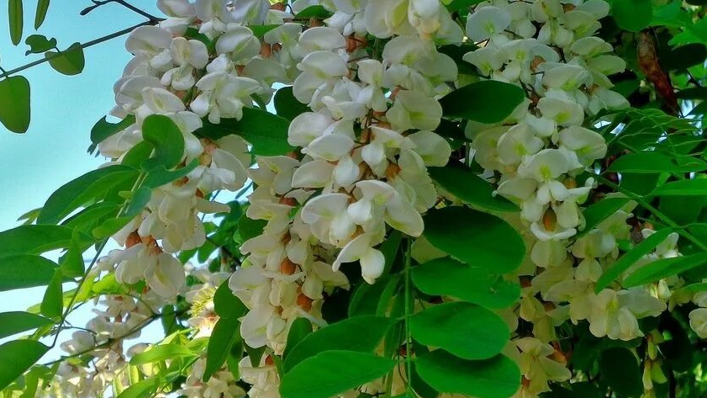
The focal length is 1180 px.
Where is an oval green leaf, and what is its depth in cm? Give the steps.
Pixel: (340, 337)
Opposite edges: (286, 355), (395, 321)
Size in pixels = √((395 − 286)² + (355 − 321)²) = 114 px
True size ≈ 4.3 cm
Depth = focal length × true size ÷ size in pixels = 1180 × 4.3 ÷ 114 = 44.5 cm
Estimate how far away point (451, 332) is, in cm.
43.1
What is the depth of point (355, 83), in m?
0.45
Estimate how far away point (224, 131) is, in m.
0.48
